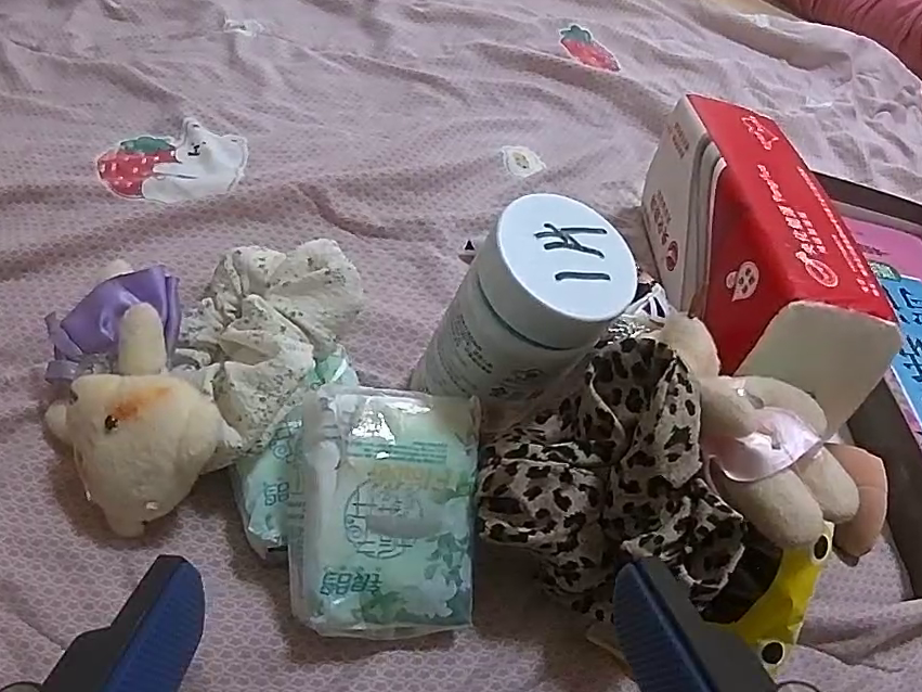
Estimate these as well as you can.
Operator: Filling the blank in 'the cream plush is to the ___ of the floral scrunchie at pixel <276, 308>', which word makes it true, right or left?
A. right B. left
Robot: B.
Operator: To switch this shot from landscape to portrait, suppose you rotate it a quarter turn to the left, counterclockwise. Would the floral scrunchie at pixel <276, 308> then sit above or below the cream plush?
A. above B. below
Robot: A.
Operator: Scanning upward from the bottom edge of the image, which of the cream plush or the floral scrunchie at pixel <276, 308> do you hit first?
A. the cream plush B. the floral scrunchie
Robot: A.
